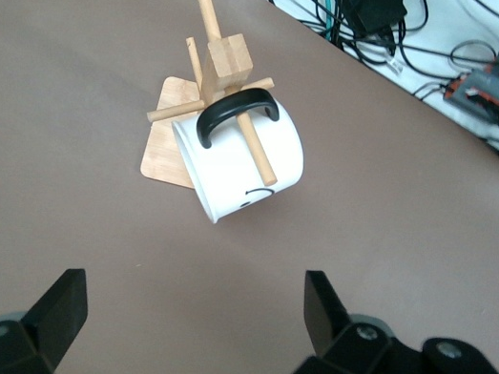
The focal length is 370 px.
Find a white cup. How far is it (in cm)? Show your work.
Location: (222, 171)
Opposite edges: (189, 174), (296, 133)
Size in the image = sqrt((296 - 189)^2 + (174 - 133)^2) = 115 px
True size ≈ 9.3 cm
Depth = focal length * true size / size in the image = 370 * 9.3 / 115 = 29.9 cm
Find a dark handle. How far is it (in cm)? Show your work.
Location: (233, 104)
Opposite edges: (197, 130), (274, 99)
Size in the image = sqrt((274 - 197)^2 + (130 - 99)^2) = 83 px
True size ≈ 6.0 cm
Depth = focal length * true size / size in the image = 370 * 6.0 / 83 = 26.7 cm
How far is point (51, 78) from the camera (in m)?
0.572
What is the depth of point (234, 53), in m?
0.245
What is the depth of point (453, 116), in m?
0.627
